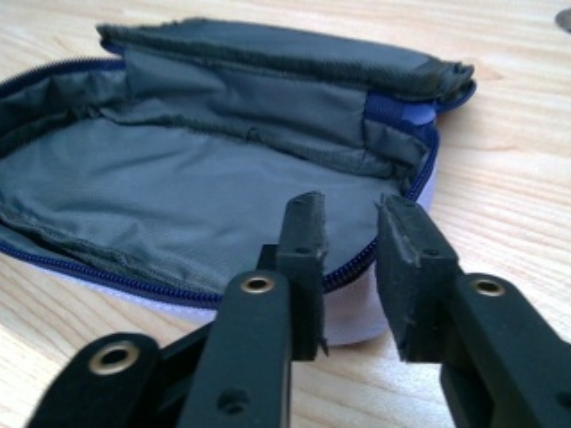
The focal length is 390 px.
Input: At what distance from the camera does the unzipped grey pouch located at (173, 191) appear (cm)?
Output: 19.3
Input: between the spot at pixel (554, 350) and the wooden table located at (566, 179) which is further from camera
Output: wooden table located at (566, 179)
Input: If you measured from the camera, would the spot at pixel (438, 204) or the spot at pixel (422, 389) be closer?
Output: spot at pixel (422, 389)
